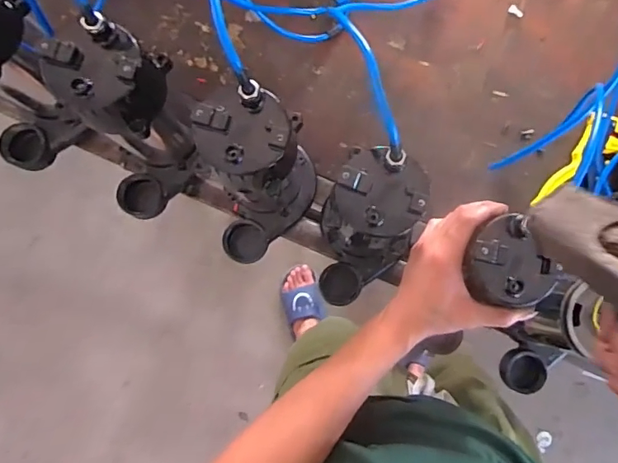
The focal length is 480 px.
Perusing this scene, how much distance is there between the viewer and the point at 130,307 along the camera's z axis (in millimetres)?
1520

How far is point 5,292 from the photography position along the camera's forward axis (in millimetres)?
1479

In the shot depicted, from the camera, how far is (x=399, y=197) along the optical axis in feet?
1.423

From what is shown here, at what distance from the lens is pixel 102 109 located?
1.529 feet

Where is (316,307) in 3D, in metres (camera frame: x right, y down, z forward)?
(0.027, 0.216, 1.381)

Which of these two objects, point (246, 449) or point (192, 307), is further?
point (192, 307)

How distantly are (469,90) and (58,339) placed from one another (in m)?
1.354

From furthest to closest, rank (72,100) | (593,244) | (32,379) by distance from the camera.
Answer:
(32,379) > (72,100) > (593,244)

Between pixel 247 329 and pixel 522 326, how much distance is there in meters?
1.067

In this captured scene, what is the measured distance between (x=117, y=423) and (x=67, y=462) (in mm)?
174

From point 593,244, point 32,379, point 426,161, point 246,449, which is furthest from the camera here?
point 32,379

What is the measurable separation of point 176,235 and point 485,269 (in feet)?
4.090

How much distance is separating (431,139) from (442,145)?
1.8 centimetres

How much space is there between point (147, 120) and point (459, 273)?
1.106 feet

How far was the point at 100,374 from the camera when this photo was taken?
149.4cm

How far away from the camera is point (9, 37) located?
1.663ft

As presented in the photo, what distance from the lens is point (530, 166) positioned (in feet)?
2.121

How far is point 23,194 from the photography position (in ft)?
4.977

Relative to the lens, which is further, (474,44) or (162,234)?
(162,234)

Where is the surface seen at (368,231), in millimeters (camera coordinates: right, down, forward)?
(56, 0, 441)

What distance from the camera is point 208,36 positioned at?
0.697 meters

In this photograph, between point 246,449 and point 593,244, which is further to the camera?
point 246,449

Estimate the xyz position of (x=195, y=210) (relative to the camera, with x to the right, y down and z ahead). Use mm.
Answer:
(-340, -66, 1532)
